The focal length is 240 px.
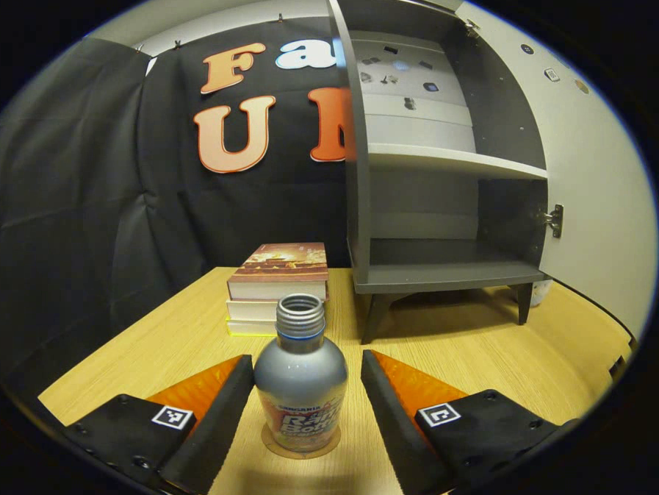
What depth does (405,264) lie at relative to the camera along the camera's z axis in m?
0.382

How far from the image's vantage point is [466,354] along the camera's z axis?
1.013 ft

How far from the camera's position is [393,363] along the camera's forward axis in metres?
0.124

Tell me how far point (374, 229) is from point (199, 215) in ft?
2.150

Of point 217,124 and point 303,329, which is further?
point 217,124

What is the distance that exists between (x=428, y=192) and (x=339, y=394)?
0.550m

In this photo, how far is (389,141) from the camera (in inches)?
20.58

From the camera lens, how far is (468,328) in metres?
0.381

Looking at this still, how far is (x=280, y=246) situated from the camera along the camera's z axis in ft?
1.931

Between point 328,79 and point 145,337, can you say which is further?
point 328,79

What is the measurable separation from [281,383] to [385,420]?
0.062 m

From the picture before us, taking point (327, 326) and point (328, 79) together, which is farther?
point (328, 79)

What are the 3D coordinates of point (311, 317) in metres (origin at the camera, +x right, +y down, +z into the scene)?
(-0.009, 0.041, 0.116)

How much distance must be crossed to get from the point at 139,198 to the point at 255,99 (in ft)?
2.024

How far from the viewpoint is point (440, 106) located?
487 mm

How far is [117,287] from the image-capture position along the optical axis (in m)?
0.568

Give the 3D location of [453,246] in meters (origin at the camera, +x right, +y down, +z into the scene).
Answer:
(0.291, -0.005, 0.494)

